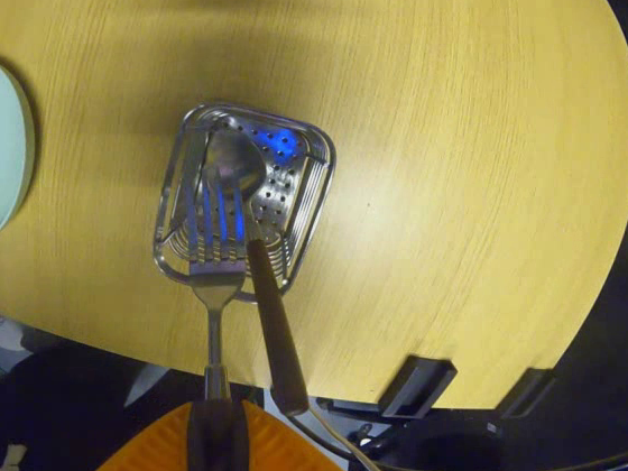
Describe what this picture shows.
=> A fork and a spoon with dark handles lie over a small silver rack on a light wood-look table, with part of a pale round dish at the left edge.
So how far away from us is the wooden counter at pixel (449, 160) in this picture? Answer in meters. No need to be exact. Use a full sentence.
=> The depth of the wooden counter at pixel (449, 160) is 0.27 m.
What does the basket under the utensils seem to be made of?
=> Shiny metal
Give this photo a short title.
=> Utensils over a small rack
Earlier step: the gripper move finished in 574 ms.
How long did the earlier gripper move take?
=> 574 ms
